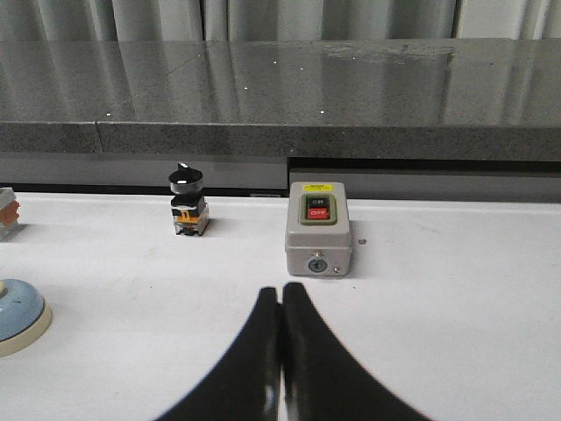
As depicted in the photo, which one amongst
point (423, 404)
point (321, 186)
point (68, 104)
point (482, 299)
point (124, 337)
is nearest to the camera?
point (423, 404)

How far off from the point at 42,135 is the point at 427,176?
0.457m

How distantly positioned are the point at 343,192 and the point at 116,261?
235 mm

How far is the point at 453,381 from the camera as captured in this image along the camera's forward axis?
0.974 ft

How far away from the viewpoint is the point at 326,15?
101.8cm

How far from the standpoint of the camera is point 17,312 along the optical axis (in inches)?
12.80

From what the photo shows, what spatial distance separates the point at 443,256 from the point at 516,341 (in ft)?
0.361

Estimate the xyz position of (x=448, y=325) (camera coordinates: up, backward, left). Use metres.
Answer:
(-0.099, -0.342, -0.134)

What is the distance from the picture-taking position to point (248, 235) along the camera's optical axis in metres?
0.463

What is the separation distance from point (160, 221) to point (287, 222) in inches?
6.83

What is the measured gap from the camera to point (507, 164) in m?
0.495

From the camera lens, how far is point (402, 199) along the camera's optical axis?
0.528 m

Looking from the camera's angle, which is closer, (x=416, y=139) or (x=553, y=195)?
(x=416, y=139)

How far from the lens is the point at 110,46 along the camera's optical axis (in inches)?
38.06

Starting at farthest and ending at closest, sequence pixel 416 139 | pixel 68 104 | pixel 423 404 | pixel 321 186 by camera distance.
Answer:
pixel 68 104
pixel 416 139
pixel 321 186
pixel 423 404

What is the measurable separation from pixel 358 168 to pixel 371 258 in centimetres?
13.3

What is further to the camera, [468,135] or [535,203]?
[535,203]

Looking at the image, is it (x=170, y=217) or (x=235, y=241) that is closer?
(x=235, y=241)

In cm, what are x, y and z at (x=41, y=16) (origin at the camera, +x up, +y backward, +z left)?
(45.0, -106.4, 57.7)

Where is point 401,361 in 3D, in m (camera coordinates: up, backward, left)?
(-0.116, -0.313, -0.089)

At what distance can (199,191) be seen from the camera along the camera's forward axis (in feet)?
1.468

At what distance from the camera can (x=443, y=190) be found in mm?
518

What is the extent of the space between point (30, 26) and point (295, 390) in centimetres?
130.7
